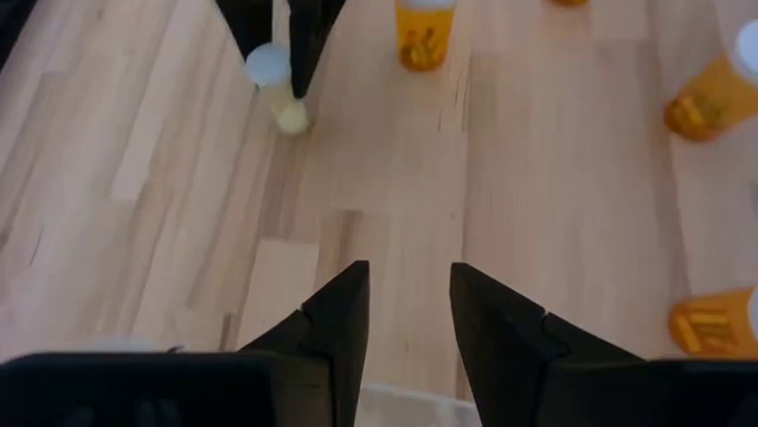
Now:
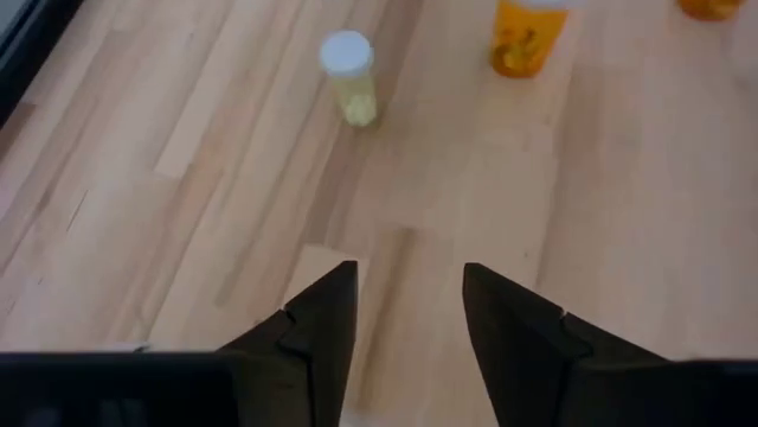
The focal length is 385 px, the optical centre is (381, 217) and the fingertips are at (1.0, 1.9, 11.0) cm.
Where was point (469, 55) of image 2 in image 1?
[382, 56]
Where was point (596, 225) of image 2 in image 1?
[506, 191]
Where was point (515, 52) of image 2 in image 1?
[420, 49]
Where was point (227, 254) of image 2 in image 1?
[192, 258]
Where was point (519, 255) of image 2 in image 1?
[447, 220]
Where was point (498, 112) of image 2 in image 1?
[412, 103]
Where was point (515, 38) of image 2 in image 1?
[418, 37]
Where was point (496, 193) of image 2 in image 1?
[421, 174]
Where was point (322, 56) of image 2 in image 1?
[250, 76]
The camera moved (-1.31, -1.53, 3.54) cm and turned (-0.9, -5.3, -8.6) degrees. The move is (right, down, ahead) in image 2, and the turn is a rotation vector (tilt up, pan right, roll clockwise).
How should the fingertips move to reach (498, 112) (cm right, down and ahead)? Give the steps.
Match in image 1: (412, 103)
Lens distortion: small
Corrected for the turn = (412, 103) rotated by (0.9, 5.3, 8.6) degrees = (466, 104)
Parallax in x = 466 − 498 = -32 px
Pixels from centre = 466 − 381 = 85 px
Depth = (focal length × move right − pixels from centre × move ahead) ÷ parallax = (385 × (-1.31) − 85 × 3.54) ÷ (-32) = (-504.35 − 300.9) ÷ (-32) = -805.25 ÷ (-32) = 25.2 cm
Right of the camera = (x − centre x) × depth ÷ focal length = (498 − 381) × 25.2 ÷ 385 = 7.7 cm
Down from the camera = (y − centre y) × depth ÷ focal length = (112 − 217) × 25.2 ÷ 385 = -6.9 cm
From the fingertips = (right, down, depth) − fingertips = (7.7, -6.9, 25.2) − (1.0, 1.9, 11.0) = (6.7, -8.8, 14.2) cm
Between the fingers? no
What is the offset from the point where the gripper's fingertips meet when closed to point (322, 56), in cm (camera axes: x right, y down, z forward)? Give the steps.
Match in image 1: (250, 76)
Lens distortion: small
Corrected for the turn = (250, 76) rotated by (0.9, 5.3, 8.6) degrees = (310, 58)
Parallax in x = 310 − 322 = -12 px
Pixels from centre = 310 − 381 = -71 px
Depth = (focal length × move right − pixels from centre × move ahead) ÷ parallax = (385 × (-1.31) − (-71) × 3.54) ÷ (-12) = (-504.35 − (-251.34)) ÷ (-12) = -253.01 ÷ (-12) = 21.1 cm
Right of the camera = (x − centre x) × depth ÷ focal length = (322 − 381) × 21.1 ÷ 385 = -3.2 cm
Down from the camera = (y − centre y) × depth ÷ focal length = (56 − 217) × 21.1 ÷ 385 = -8.8 cm
From the fingertips = (right, down, depth) − fingertips = (-3.2, -8.8, 21.1) − (1.0, 1.9, 11.0) = (-4.2, -10.7, 10.1) cm
Between the fingers? no
